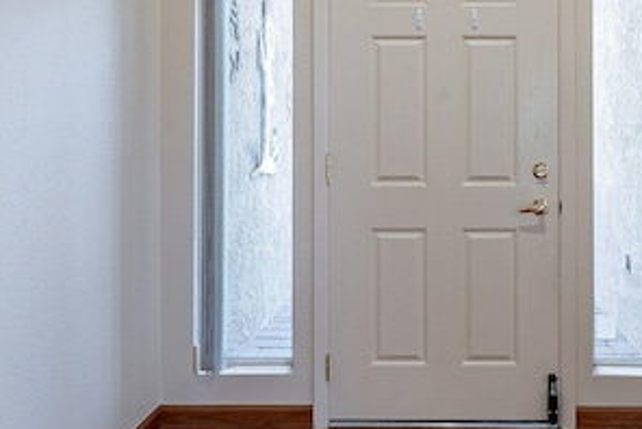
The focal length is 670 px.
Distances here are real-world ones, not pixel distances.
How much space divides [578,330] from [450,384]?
0.58 m

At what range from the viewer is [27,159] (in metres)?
2.10

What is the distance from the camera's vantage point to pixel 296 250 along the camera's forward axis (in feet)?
9.57

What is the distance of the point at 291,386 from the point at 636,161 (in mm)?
1734

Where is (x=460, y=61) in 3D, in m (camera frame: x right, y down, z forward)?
(0.58, -0.63, 2.69)

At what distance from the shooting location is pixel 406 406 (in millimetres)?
2911

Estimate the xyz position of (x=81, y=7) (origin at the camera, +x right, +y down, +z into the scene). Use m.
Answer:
(-0.77, -0.69, 2.32)

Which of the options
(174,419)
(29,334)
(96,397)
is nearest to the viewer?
(29,334)

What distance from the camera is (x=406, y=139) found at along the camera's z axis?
110 inches

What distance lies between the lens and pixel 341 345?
2.93m

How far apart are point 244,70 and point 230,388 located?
133cm

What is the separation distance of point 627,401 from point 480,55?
1.56 m

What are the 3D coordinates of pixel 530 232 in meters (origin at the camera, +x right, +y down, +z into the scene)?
(0.87, 0.08, 2.73)

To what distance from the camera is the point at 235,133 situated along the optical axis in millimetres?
2963

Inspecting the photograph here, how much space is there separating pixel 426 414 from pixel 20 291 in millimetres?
1612

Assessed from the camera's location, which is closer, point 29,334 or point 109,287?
point 29,334

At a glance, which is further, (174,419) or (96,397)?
(174,419)

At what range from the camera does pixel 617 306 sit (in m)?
2.77

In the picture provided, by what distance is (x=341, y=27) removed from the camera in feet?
9.05

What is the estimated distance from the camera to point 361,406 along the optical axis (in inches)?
116

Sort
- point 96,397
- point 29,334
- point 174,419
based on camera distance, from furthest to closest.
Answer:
1. point 174,419
2. point 96,397
3. point 29,334

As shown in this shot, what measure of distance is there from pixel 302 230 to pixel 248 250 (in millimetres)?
273
